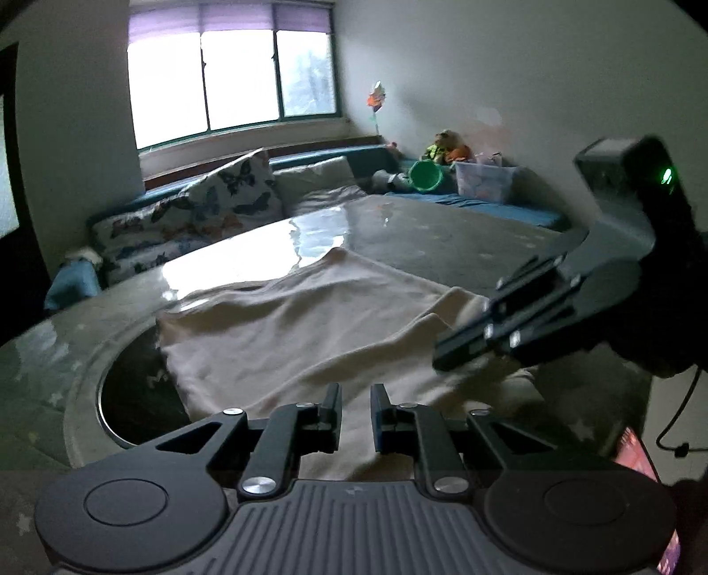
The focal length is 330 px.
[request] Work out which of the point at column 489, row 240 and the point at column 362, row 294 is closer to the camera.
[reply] The point at column 362, row 294.
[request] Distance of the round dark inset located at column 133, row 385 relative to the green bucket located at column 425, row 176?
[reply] Approximately 2.341 meters.
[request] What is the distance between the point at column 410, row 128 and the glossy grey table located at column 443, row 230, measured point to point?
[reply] Approximately 2.405 meters.
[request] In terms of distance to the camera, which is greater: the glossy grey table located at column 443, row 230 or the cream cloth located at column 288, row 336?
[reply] The glossy grey table.
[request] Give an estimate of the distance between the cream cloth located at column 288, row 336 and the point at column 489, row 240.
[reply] Approximately 0.365 meters.
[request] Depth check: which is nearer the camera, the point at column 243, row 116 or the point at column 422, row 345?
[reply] The point at column 422, row 345.
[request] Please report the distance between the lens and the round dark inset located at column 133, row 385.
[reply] Approximately 0.262 meters.
